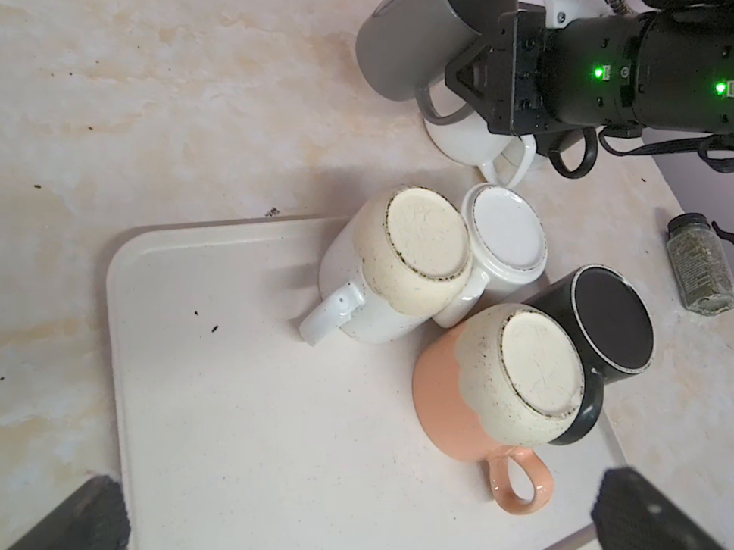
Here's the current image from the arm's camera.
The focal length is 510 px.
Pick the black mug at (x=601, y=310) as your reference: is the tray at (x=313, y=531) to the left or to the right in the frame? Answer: left
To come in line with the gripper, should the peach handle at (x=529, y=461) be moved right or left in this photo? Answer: left
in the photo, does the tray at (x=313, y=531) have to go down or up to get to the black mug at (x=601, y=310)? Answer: up
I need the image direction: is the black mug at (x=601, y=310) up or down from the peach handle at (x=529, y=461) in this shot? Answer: up
